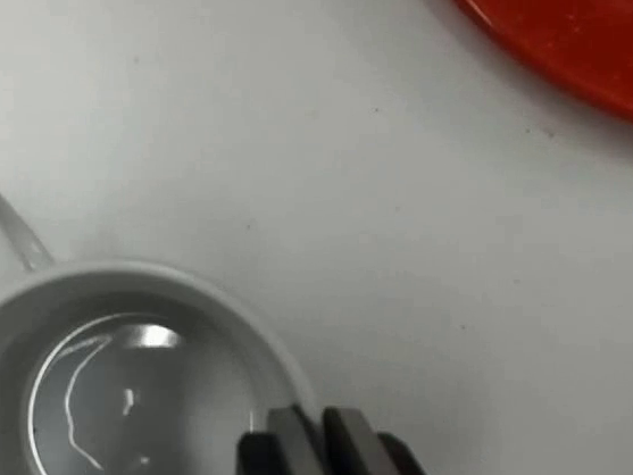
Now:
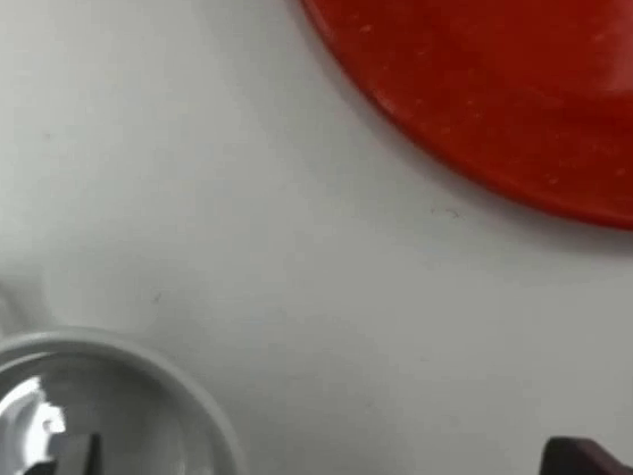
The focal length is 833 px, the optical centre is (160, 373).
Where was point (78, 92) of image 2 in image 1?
[170, 12]
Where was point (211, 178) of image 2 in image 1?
[305, 99]
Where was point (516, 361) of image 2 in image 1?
[610, 282]
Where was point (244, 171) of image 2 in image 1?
[338, 91]
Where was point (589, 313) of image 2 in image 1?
out of view
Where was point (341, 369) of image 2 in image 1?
[434, 292]
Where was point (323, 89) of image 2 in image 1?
[418, 4]
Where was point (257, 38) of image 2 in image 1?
out of view
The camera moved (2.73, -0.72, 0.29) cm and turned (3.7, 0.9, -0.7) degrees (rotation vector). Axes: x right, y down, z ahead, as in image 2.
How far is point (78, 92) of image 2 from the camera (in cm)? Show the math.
Match in image 1: (170, 12)
Lens distortion: small
Without the rotation = (170, 12) rotated by (-3.7, -0.9, 0.7) degrees = (161, 74)
Parallax in x = 161 - 78 = 83 px
Pixels from centre = 161 - 160 = 1 px
Depth = (focal length × move right - pixels from centre × move ahead) / parallax = (833 × 2.73 - 1 × 0.29) / 83 = (2274.09 - 0.29) / 83 = 2273.8 / 83 = 27.4 cm
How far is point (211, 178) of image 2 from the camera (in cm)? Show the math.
Match in image 1: (305, 99)
Lens distortion: small
Without the rotation = (305, 99) rotated by (-3.7, -0.9, 0.7) degrees = (292, 160)
Parallax in x = 292 - 211 = 81 px
Pixels from centre = 292 - 160 = 132 px
Depth = (focal length × move right - pixels from centre × move ahead) / parallax = (833 × 2.73 - 132 × 0.29) / 81 = (2274.09 - 38.28) / 81 = 2235.81 / 81 = 27.6 cm
